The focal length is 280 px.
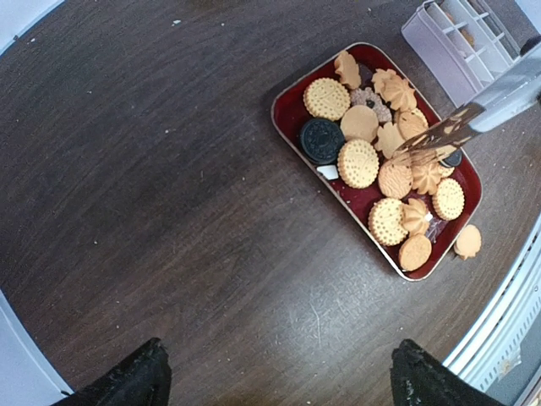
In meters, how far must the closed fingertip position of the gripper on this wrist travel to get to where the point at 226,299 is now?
0.17

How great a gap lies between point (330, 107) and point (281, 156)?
0.230 ft

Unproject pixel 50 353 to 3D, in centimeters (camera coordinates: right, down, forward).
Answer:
(-25.2, 15.7, 22.0)

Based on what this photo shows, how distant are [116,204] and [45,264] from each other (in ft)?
0.36

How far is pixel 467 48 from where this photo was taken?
0.27m

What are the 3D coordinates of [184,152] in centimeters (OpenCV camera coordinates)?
(-8.9, -5.7, 26.0)

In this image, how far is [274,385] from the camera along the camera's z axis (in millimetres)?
255

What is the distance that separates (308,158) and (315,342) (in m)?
0.18

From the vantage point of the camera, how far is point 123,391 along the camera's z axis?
61 millimetres

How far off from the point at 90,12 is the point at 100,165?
223 mm

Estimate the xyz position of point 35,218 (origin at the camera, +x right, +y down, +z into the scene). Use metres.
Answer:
(-0.261, 0.007, 0.230)

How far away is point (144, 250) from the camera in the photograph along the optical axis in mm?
248

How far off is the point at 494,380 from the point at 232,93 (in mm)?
537

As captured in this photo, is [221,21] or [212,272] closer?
[212,272]

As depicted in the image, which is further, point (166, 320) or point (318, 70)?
point (318, 70)

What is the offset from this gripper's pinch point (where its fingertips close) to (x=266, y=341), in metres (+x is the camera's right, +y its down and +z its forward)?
(-0.012, 0.073, 0.165)

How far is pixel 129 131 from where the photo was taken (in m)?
0.25

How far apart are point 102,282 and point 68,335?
81mm

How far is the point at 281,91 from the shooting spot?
0.915 ft

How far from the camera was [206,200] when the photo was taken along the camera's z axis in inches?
10.24

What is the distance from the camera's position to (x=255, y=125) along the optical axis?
10.71 inches

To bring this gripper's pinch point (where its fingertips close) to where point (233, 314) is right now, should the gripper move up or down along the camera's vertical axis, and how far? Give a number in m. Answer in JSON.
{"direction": "down", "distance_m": 0.044}

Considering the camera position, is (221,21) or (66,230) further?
(221,21)

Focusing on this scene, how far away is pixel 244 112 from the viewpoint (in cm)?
27.2

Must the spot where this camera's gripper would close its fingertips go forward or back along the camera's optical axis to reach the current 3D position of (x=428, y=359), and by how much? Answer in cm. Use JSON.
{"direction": "back", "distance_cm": 2.0}
